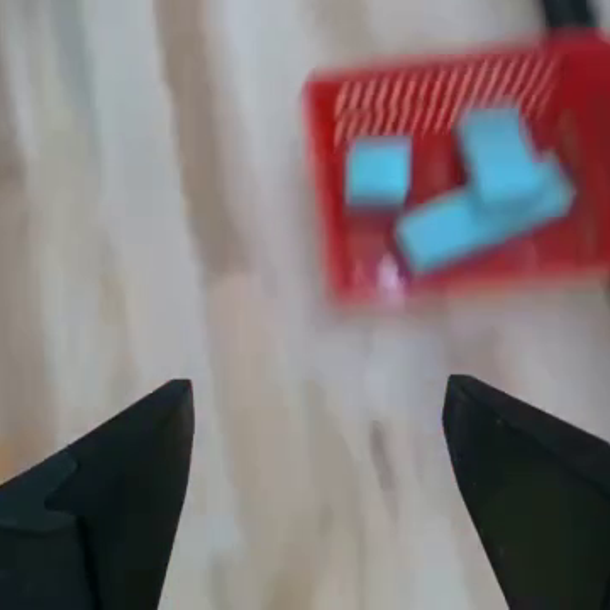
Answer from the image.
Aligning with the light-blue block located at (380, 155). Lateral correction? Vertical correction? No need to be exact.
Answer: Move 4 cm right and 3 cm up.
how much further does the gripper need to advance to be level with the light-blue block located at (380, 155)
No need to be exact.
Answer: 19 cm from the fingertips.
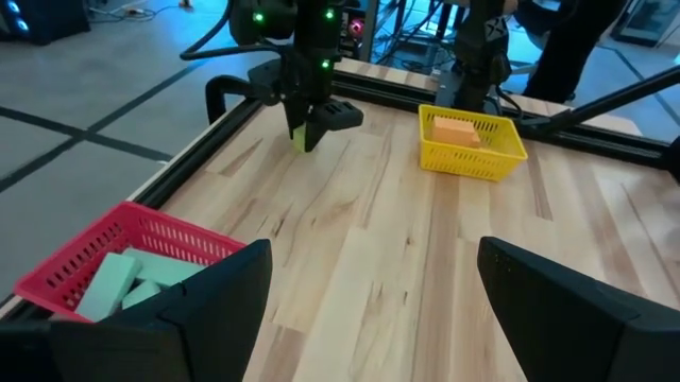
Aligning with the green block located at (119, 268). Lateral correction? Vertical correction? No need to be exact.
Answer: Move 22 cm left and 12 cm down.
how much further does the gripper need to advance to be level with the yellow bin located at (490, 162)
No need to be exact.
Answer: 39 cm from the fingertips.
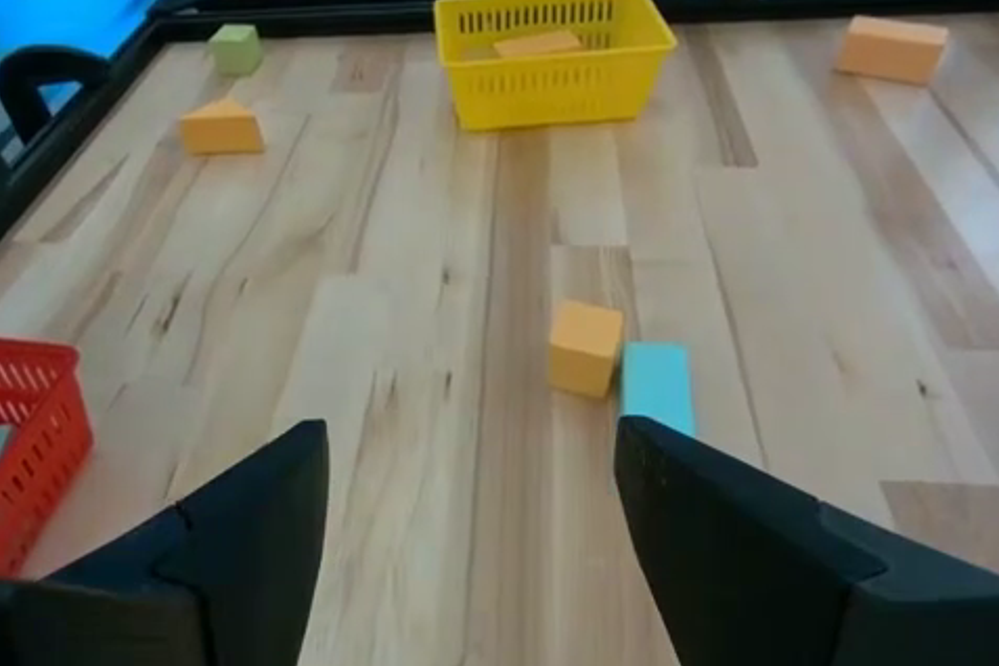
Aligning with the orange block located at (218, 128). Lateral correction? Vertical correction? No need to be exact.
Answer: Move 15 cm left and 3 cm up.
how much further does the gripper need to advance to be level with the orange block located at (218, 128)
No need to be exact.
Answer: 41 cm from the fingertips.
